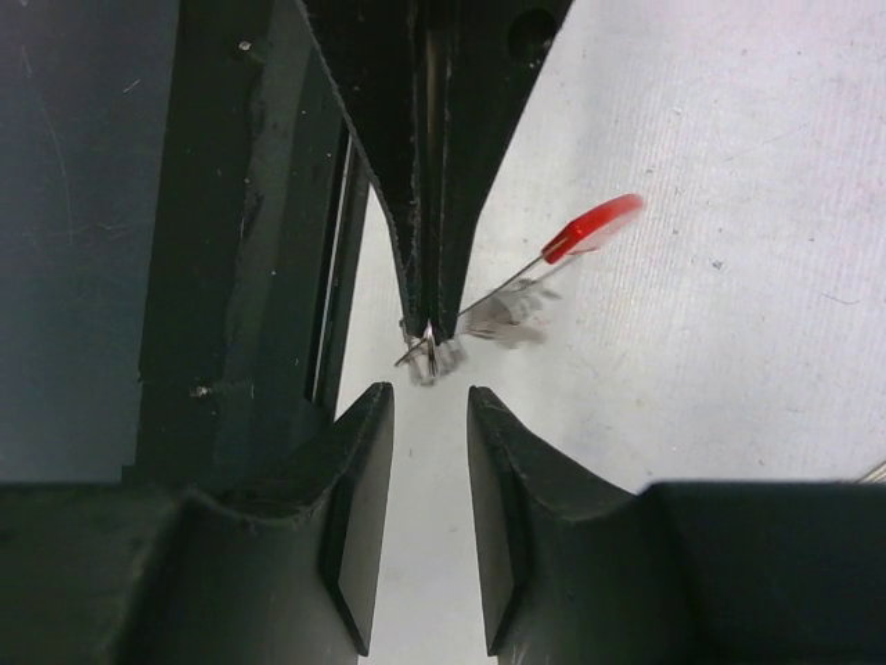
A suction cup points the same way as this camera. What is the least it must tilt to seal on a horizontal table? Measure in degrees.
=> 12 degrees
